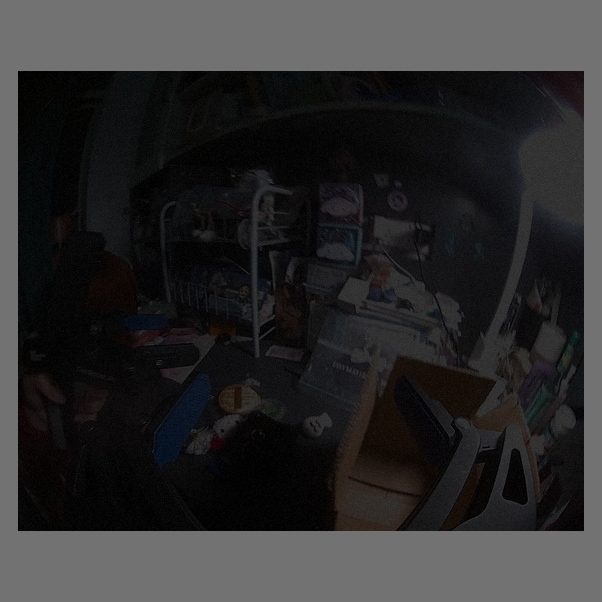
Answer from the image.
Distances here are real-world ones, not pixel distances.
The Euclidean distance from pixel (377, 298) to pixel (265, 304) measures 248 mm.
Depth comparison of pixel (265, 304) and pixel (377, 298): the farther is pixel (265, 304).
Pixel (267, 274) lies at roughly 614 mm from the camera.
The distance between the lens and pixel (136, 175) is 548 mm.
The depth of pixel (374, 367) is 208 mm.
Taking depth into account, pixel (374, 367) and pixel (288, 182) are 578 mm apart.
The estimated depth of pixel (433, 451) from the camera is 60 mm.
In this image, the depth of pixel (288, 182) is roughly 565 mm.
